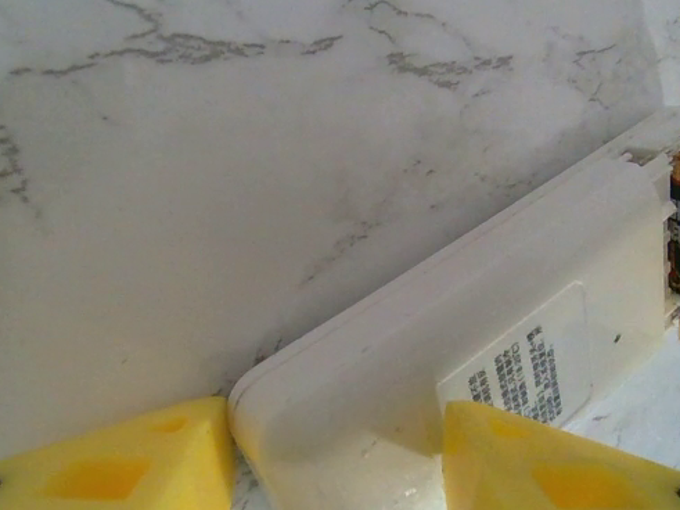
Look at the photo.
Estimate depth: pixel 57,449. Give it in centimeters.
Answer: About 7 cm.
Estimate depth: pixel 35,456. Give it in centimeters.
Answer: About 7 cm.
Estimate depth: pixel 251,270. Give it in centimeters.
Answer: About 9 cm.
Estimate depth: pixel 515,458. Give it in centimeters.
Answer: About 7 cm.
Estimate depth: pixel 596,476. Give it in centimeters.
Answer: About 7 cm.
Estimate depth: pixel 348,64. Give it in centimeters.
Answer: About 9 cm.
